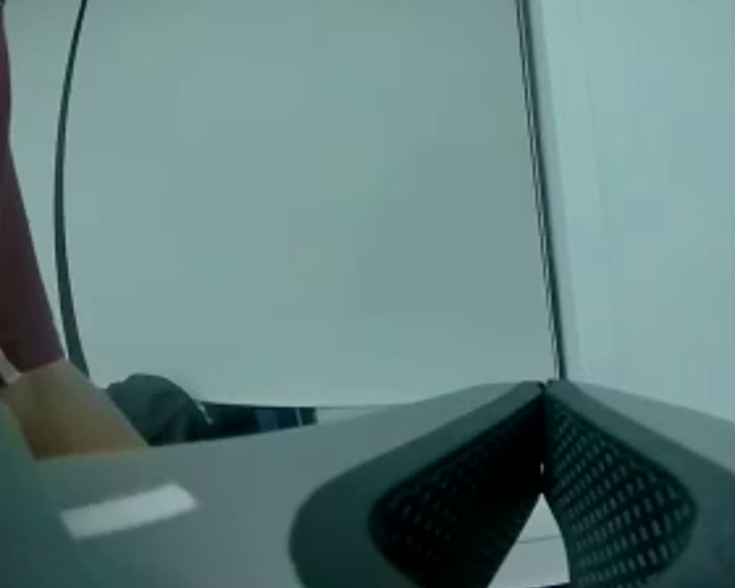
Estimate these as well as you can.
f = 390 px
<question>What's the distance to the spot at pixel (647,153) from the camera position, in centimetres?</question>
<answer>68.5cm.</answer>
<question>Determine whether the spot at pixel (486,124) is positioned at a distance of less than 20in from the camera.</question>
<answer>Nope.</answer>
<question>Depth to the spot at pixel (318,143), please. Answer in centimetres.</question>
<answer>112.0cm.</answer>
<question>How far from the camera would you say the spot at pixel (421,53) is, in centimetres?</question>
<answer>99.3cm.</answer>
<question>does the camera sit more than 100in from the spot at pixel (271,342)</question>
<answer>Nope.</answer>
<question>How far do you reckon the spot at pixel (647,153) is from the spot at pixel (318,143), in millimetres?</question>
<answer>885mm.</answer>
